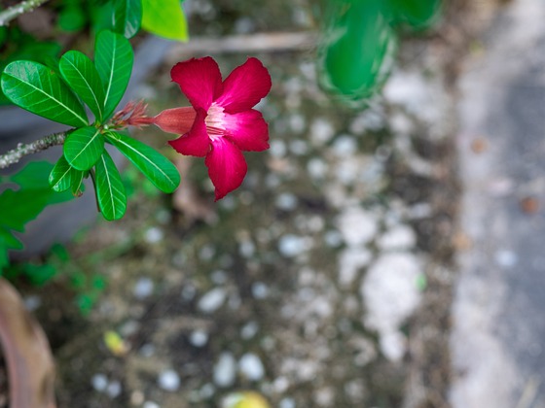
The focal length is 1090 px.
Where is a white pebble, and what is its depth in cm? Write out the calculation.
Position in the image: (357, 226)
Opposite edges: (340, 217), (375, 235)
Apparent span = √((375 - 340)² + (235 - 217)²) = 39 px
True span ≈ 3.4 cm
Distance = focal length · true span / apparent span = 1090 · 3.4 / 39 = 95.0 cm
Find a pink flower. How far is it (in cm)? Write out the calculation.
Position in the image: (219, 118)
Opposite edges: (213, 59), (223, 196)
Apparent span = √((223 - 213)² + (196 - 59)²) = 137 px
True span ≈ 6.0 cm
Distance = focal length · true span / apparent span = 1090 · 6.0 / 137 = 47.7 cm
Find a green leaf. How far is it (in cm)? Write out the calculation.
Position in the image: (113, 67)
Opposite edges: (110, 115), (112, 32)
Apparent span = √((112 - 110)² + (115 - 32)²) = 83 px
True span ≈ 3.8 cm
Distance = focal length · true span / apparent span = 1090 · 3.8 / 83 = 49.9 cm
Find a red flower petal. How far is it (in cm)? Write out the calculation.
Position in the image: (225, 167)
Opposite edges: (224, 139), (226, 193)
Apparent span = √((226 - 224)² + (193 - 139)²) = 54 px
True span ≈ 2.4 cm
Distance = focal length · true span / apparent span = 1090 · 2.4 / 54 = 48.4 cm
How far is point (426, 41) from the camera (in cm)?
106.8
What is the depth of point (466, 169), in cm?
100.3
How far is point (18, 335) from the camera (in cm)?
67.4
